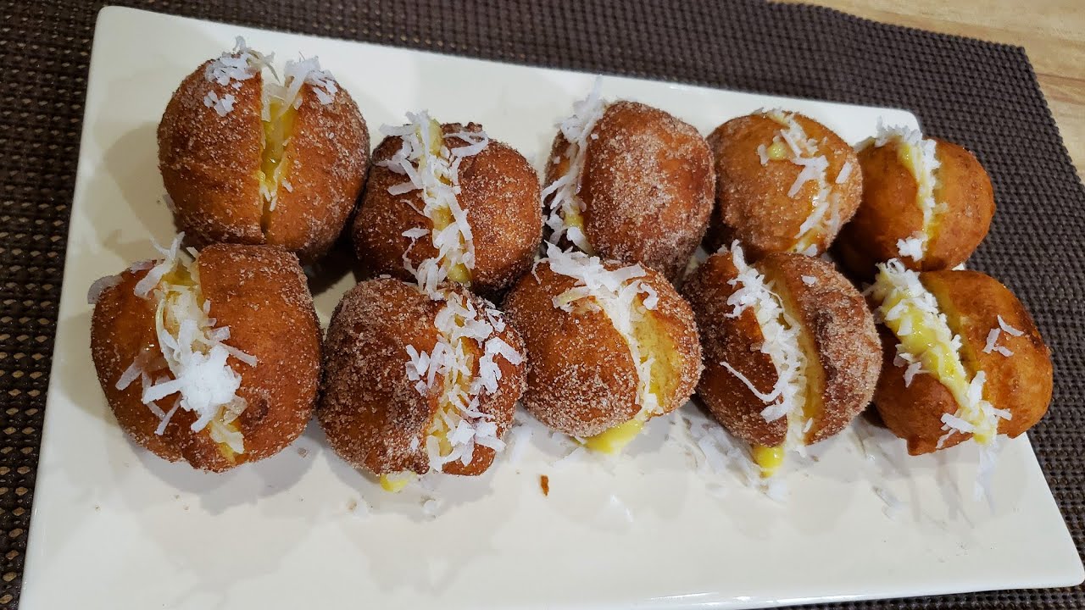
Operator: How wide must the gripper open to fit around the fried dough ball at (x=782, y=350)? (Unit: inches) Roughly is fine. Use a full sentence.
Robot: The fried dough ball at (x=782, y=350) is approximately 2in in width.
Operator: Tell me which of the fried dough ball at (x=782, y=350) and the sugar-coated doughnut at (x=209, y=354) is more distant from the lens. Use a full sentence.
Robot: Of the fried dough ball at (x=782, y=350) and the sugar-coated doughnut at (x=209, y=354), the more distant from the viewpoint is the fried dough ball.
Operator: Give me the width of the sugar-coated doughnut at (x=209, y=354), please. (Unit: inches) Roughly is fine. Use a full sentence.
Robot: The real-world width of the sugar-coated doughnut at (x=209, y=354) is close to 2in.
